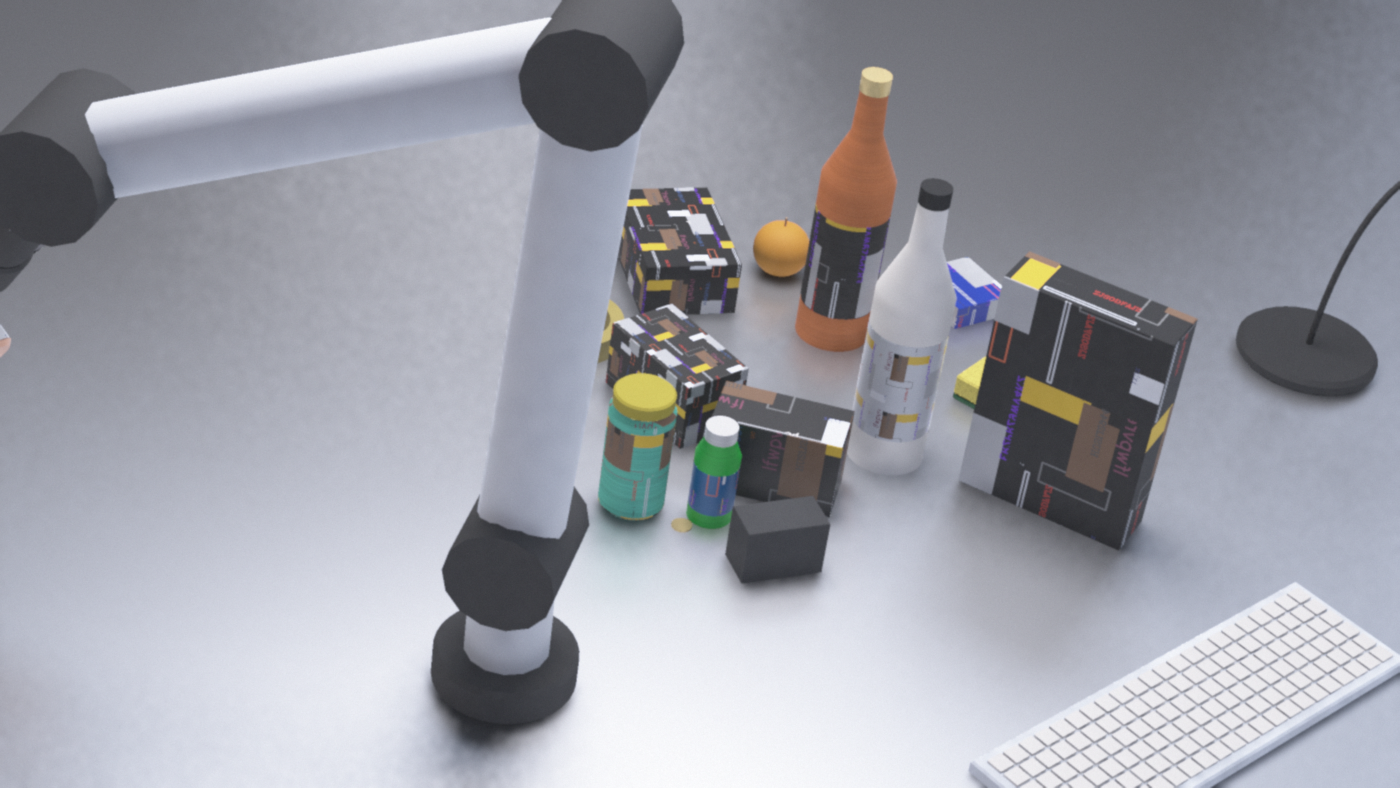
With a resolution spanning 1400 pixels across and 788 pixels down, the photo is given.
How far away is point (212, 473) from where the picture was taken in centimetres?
237.2

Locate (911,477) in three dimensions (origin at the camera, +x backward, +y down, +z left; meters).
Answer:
(-2.494, 0.080, -0.203)

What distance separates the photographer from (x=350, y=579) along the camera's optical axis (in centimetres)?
227.4

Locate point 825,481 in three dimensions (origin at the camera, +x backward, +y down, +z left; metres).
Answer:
(-2.405, 0.081, -0.116)

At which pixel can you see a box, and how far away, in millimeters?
[677,363], 2476 millimeters

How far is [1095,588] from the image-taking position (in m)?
2.39

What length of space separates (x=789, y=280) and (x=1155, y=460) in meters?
0.50

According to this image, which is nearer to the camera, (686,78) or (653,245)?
(653,245)

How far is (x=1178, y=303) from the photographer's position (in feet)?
9.21

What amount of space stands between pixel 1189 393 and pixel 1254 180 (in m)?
0.48

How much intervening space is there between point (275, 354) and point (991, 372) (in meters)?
0.69

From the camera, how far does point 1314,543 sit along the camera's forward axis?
248.5 cm

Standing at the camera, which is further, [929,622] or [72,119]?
[929,622]

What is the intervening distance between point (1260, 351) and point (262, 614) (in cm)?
110.5

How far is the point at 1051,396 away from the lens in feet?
7.86

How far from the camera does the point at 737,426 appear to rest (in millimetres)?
2353

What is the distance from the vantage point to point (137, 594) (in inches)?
87.60

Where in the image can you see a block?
(777, 539)
